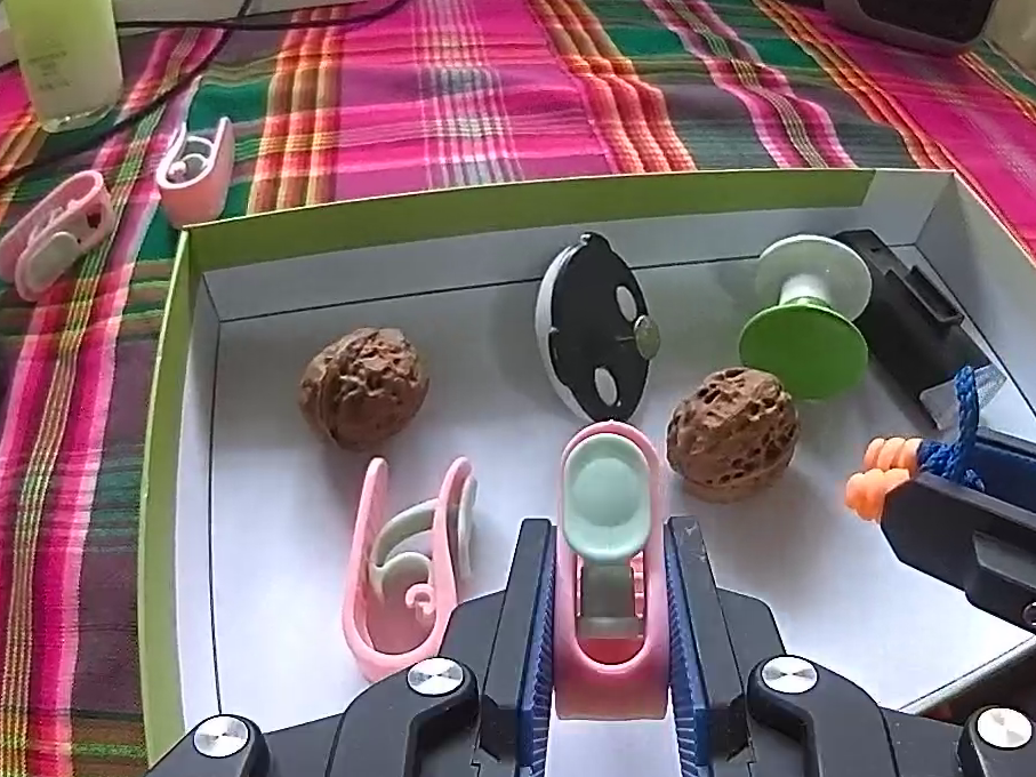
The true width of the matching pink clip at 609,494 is 17 millimeters.
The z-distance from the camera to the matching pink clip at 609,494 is 114 millimeters.
